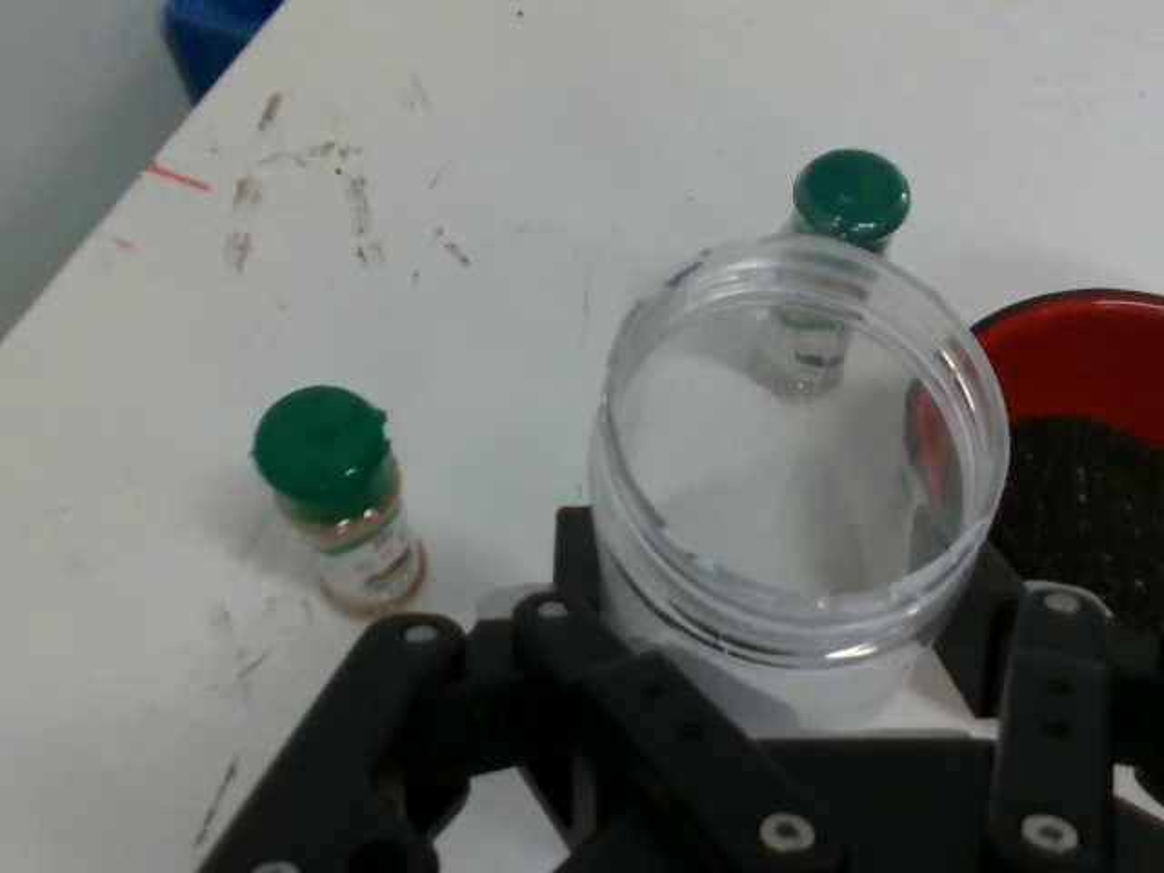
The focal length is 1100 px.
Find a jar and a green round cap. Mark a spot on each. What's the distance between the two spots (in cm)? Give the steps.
Jar: pixel (324, 455), depth: about 30.7 cm
Green round cap: pixel (850, 195), depth: about 34.8 cm
Difference across the image: about 17.6 cm
Depth difference = 34.8 - 30.7 = 4.1 cm
Straight-line distance = sqrt(difference across the image^2 + depth difference^2) = sqrt(17.6^2 + 4.1^2) = 18.1 cm
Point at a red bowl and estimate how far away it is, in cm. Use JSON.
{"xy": [1073, 353], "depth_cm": 39.2}
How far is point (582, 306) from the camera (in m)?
0.456
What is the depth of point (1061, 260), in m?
0.466
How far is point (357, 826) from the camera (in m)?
0.104
